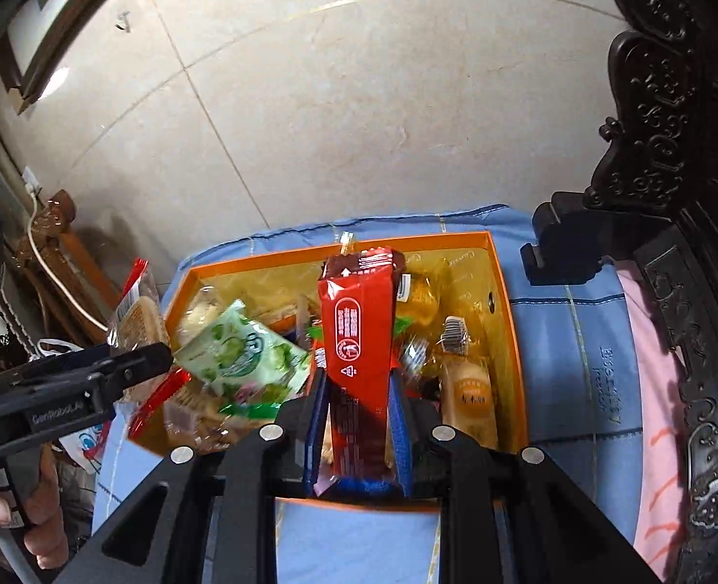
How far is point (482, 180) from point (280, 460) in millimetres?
365

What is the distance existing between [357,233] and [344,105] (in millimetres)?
182

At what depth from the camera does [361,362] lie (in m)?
0.10

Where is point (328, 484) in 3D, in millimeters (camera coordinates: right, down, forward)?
(-20, 124, 163)

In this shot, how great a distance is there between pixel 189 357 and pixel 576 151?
1.545ft

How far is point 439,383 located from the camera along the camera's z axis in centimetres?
21.9

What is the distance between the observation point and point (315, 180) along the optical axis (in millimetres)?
374

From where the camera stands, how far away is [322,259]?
0.955ft

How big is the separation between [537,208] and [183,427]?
40.4 centimetres

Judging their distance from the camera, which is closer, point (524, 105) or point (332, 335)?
point (332, 335)

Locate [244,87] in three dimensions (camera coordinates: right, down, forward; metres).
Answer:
(-0.133, -0.240, 0.269)

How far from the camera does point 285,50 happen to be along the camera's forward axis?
9.12 inches

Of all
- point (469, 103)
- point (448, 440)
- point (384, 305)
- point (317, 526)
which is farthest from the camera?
point (469, 103)

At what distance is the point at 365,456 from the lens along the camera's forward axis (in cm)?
11.6

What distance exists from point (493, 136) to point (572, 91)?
11.8 centimetres

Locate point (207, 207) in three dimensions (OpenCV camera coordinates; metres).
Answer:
(-0.251, -0.141, 0.434)

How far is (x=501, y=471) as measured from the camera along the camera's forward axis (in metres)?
0.06

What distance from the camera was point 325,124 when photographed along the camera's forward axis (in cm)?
30.7

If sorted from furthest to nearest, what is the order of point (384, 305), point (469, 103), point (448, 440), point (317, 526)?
point (469, 103), point (317, 526), point (384, 305), point (448, 440)

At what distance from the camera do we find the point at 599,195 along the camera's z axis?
213mm

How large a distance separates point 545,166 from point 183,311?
466 mm

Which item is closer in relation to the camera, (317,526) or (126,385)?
(126,385)
